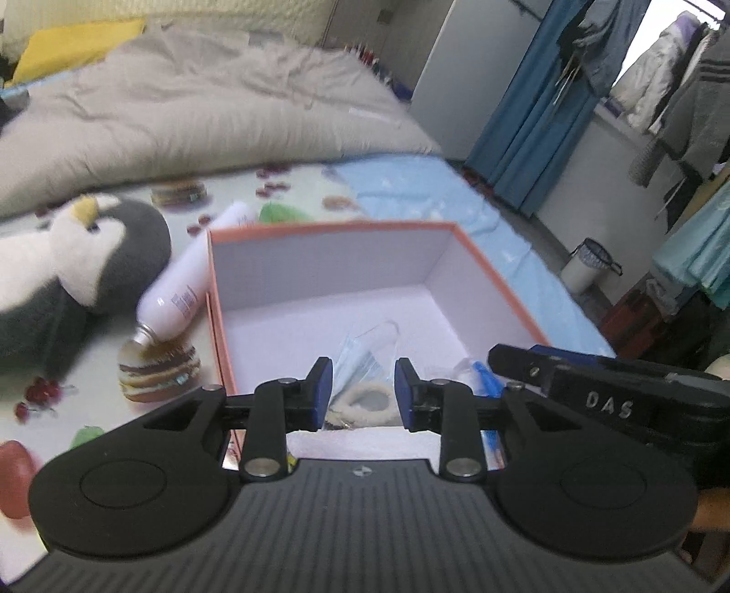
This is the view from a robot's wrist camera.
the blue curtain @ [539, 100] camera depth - 1.74 meters
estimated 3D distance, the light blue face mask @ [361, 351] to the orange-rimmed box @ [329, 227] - 0.13 meters
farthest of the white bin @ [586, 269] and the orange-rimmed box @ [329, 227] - The white bin
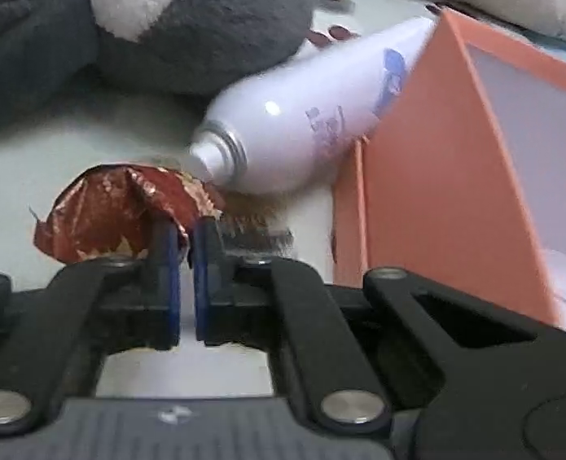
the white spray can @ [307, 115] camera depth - 0.30 meters
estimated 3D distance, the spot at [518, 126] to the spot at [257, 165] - 0.15 meters
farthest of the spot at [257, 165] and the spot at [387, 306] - The spot at [257, 165]
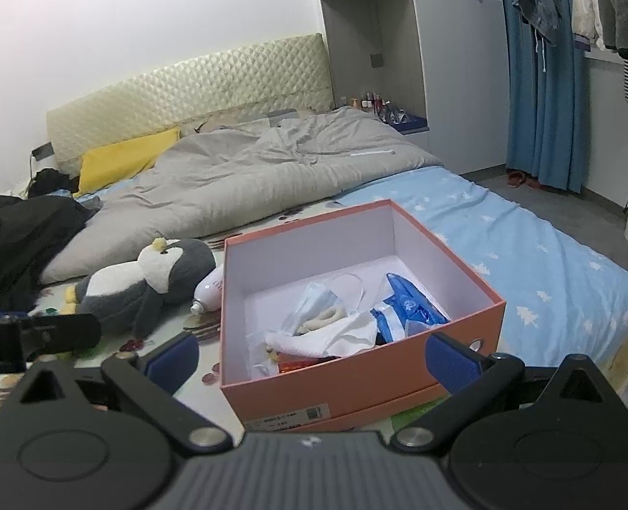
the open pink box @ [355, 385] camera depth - 0.34 meters
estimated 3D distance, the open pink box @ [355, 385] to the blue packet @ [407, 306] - 0.12 meters
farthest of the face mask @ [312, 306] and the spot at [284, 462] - The face mask @ [312, 306]
